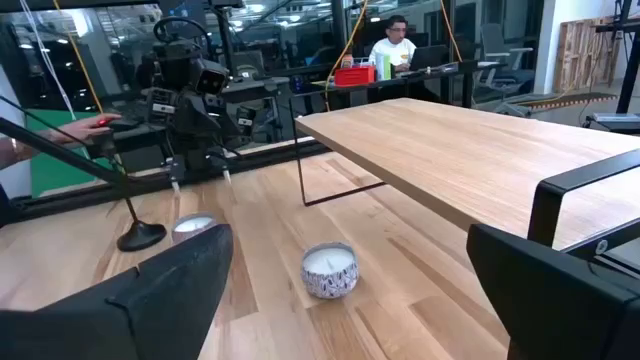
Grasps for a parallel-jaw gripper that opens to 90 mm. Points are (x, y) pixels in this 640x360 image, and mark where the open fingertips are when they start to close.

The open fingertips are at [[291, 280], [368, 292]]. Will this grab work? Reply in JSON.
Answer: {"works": true}

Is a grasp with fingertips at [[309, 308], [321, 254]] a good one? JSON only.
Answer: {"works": true}

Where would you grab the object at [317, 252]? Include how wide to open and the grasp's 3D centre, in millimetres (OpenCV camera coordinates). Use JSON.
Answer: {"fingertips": [[293, 284], [367, 274]], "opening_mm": 81, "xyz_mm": [5, 108, 354]}

